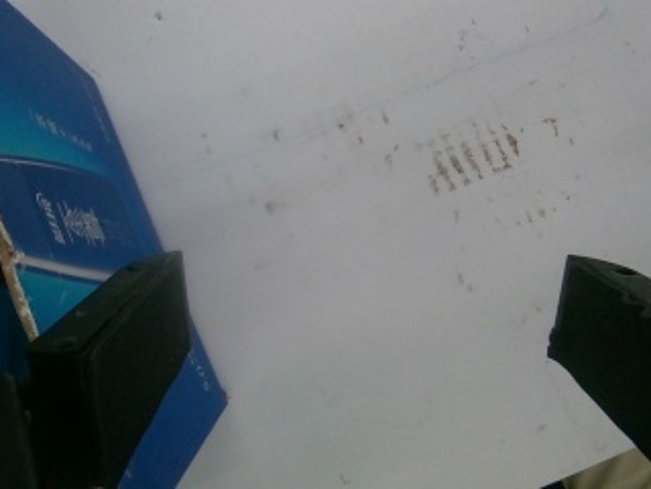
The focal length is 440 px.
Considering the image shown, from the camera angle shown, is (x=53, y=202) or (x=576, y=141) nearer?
(x=53, y=202)

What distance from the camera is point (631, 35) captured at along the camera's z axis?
12.85 inches

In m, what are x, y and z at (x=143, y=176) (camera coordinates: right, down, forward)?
(-0.128, -0.048, 0.309)

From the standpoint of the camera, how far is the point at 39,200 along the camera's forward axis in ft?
0.570

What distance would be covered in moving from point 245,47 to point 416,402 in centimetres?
28.0

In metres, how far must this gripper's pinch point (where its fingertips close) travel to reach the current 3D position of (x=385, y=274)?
0.204

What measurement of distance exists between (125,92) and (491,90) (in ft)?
0.861

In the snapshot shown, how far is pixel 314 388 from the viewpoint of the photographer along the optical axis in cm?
31.1

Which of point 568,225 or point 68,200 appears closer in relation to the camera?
point 68,200

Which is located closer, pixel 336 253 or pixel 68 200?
pixel 68 200

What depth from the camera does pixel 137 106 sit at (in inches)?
12.18

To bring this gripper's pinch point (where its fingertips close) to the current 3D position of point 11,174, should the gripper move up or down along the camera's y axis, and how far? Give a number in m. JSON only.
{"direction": "up", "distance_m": 0.033}

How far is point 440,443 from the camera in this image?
1.032ft

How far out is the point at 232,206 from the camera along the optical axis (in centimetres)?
31.1

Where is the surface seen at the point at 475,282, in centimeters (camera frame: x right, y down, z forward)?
(10.8, 2.7, 31.8)

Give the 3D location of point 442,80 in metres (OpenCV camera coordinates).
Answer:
(0.085, -0.119, 0.319)

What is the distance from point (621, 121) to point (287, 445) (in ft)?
1.112

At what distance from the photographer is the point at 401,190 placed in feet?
1.038

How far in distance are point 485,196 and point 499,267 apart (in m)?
0.053

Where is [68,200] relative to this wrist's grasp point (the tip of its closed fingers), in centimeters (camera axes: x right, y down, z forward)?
(-12.6, -2.7, 8.4)

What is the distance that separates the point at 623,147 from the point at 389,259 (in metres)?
0.194

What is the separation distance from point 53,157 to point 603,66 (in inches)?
14.36

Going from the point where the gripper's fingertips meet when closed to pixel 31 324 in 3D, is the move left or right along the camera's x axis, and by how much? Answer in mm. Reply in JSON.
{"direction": "left", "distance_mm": 105}

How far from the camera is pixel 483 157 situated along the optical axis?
12.57 inches

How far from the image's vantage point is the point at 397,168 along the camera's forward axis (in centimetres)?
31.6
